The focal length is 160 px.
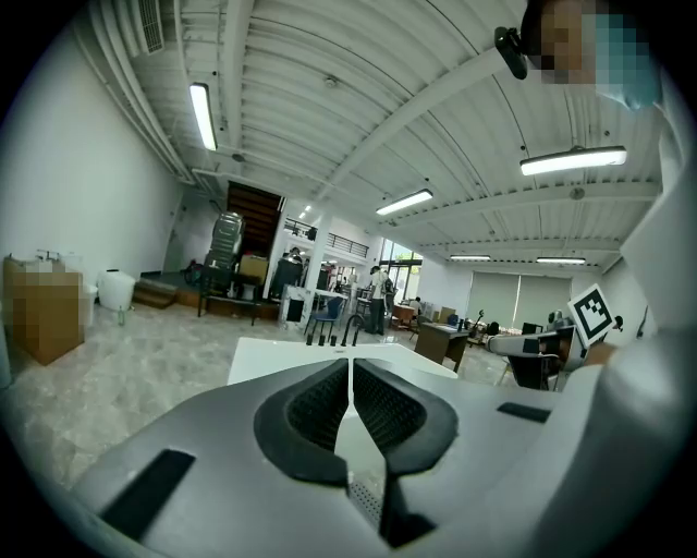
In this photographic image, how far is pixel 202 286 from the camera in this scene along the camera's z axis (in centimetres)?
220.6

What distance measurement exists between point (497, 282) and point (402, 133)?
5431 mm

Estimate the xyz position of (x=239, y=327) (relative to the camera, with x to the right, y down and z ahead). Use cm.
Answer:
(-178.2, 79.7, 230.3)

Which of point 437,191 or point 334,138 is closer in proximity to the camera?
point 334,138

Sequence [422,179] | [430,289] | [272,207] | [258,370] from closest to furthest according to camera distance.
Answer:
[258,370], [422,179], [272,207], [430,289]

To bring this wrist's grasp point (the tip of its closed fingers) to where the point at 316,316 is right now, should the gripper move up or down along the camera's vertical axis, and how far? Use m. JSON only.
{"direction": "down", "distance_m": 0.600}

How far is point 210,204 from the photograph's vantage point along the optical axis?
11.744ft

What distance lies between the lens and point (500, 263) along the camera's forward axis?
13.623ft

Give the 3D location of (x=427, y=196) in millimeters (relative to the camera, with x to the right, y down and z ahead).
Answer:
(1138, -1193, 2125)

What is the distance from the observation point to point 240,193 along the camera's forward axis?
310.7cm

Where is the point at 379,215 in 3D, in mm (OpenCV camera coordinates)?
(736, -1548, 3846)

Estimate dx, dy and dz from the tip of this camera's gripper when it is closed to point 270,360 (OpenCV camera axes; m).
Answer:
(-0.461, 0.418, 0.724)

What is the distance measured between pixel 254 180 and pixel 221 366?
326.6 centimetres

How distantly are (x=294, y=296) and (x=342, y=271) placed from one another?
7.834 feet

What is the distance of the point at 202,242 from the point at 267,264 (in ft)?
8.471

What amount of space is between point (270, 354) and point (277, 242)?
123.19 inches

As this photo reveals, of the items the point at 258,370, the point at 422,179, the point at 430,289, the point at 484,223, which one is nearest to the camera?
the point at 258,370

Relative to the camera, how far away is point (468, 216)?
2821 millimetres

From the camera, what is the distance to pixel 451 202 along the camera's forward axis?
100.99 inches

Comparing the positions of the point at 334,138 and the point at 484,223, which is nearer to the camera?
the point at 334,138

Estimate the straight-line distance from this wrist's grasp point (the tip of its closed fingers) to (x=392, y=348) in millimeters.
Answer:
1581

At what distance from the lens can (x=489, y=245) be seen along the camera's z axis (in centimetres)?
354.5

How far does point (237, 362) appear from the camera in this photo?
2.272 feet

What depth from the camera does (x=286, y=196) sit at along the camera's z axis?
321.4 centimetres

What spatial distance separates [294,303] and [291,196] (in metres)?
2.249

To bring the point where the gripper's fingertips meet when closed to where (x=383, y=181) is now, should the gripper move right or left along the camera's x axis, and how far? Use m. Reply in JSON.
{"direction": "right", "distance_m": 0.578}

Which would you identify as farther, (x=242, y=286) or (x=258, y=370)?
(x=242, y=286)
